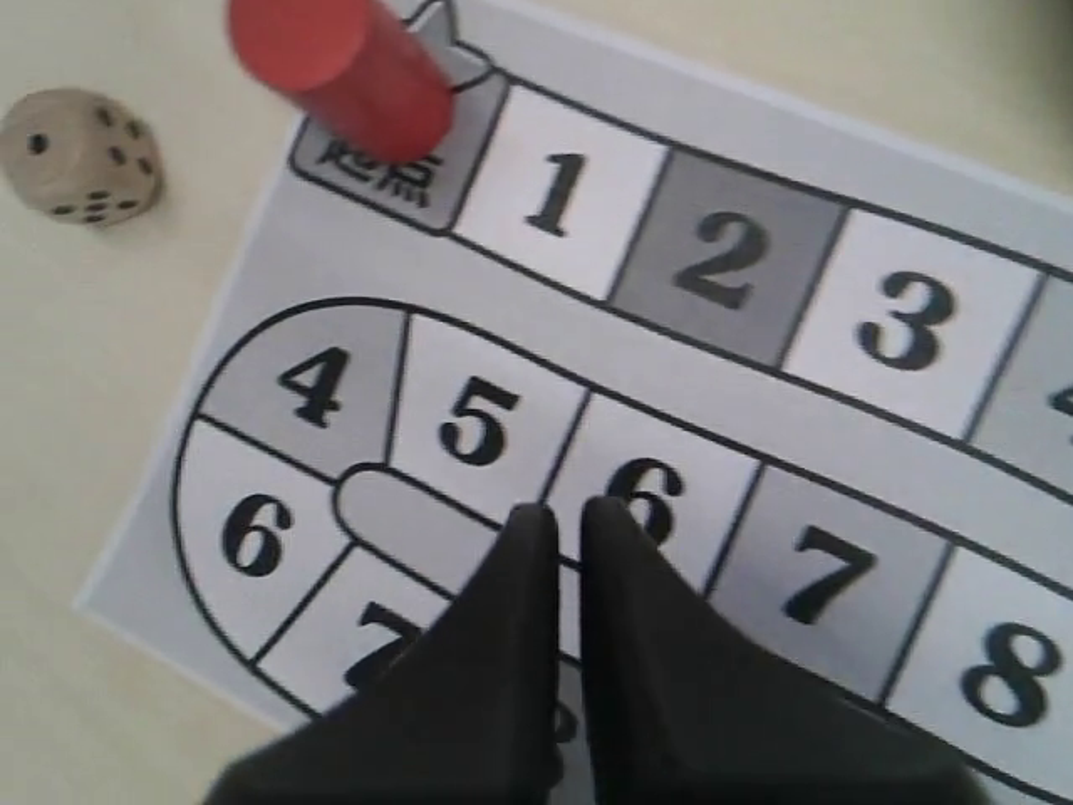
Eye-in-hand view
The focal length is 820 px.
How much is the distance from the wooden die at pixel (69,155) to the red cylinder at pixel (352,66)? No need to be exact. That's roughly 90 millimeters.
